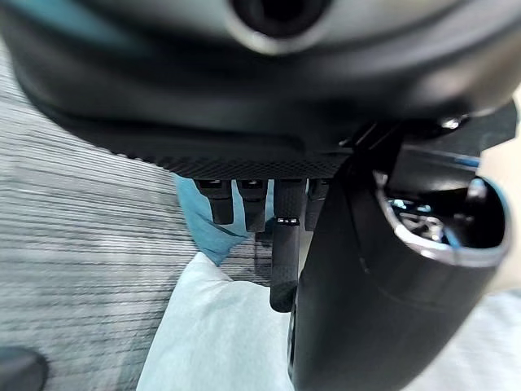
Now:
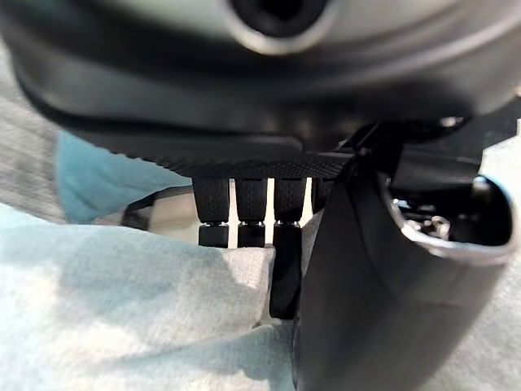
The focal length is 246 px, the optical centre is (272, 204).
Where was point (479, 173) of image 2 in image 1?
on the gripper
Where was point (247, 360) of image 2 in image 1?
out of view
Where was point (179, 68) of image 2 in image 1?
on the gripper
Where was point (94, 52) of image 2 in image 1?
on the gripper
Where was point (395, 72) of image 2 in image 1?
moved
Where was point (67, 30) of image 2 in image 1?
on the gripper
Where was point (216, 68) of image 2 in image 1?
on the gripper
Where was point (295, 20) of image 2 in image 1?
on the gripper
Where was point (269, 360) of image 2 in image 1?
out of view
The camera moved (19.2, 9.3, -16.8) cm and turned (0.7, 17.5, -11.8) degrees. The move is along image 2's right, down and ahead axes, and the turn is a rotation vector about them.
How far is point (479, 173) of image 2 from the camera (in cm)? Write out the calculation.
Match in image 1: it moves with the camera, so can't triangulate
Depth ≈ 6.5 cm
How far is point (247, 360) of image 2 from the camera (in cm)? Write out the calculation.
Match in image 1: out of view, so can't triangulate
Depth ≈ 10.9 cm
